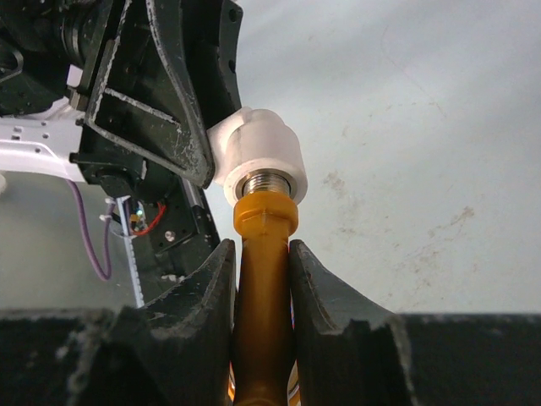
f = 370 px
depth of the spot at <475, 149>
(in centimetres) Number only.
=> 39
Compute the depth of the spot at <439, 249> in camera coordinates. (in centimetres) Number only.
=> 37
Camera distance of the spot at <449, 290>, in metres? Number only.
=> 0.36
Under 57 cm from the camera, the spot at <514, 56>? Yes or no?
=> yes
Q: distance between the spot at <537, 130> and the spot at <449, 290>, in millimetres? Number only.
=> 189
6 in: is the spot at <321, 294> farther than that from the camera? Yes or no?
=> no
